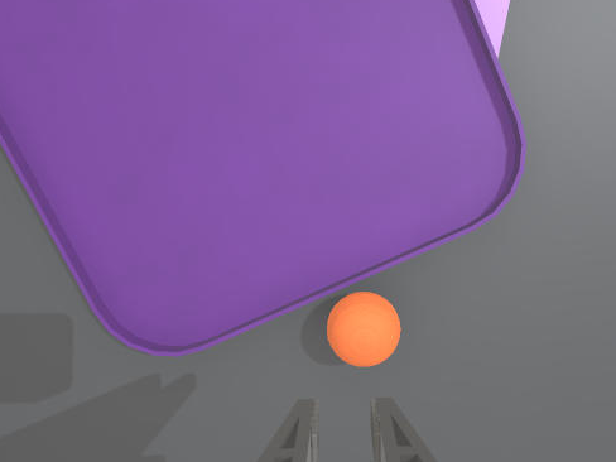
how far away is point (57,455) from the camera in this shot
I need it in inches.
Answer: 12.3
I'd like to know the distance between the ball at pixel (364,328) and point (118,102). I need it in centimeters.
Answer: 17.8
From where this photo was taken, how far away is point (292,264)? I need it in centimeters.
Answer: 27.7
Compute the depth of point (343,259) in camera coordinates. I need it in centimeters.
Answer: 27.4
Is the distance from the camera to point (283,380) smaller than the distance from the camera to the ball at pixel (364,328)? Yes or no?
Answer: no
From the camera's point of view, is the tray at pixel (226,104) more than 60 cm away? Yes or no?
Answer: no
